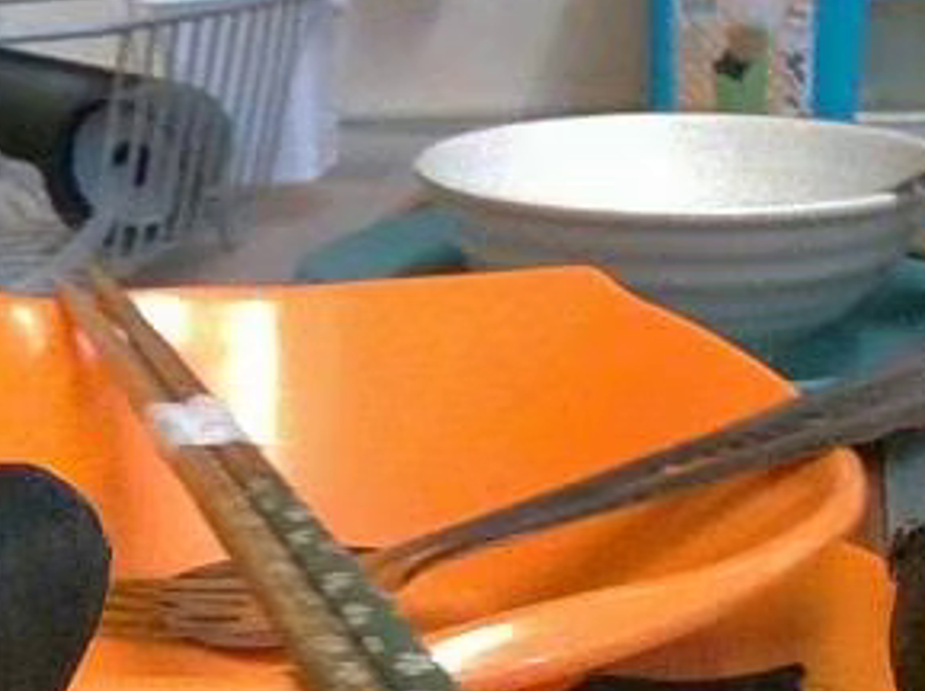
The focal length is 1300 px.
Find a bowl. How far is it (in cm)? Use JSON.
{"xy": [817, 215], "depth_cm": 33.4}
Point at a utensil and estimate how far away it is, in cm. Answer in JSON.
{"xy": [206, 606], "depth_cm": 25.7}
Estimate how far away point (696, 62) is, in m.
0.62
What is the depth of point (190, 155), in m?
0.58
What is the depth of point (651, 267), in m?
0.35
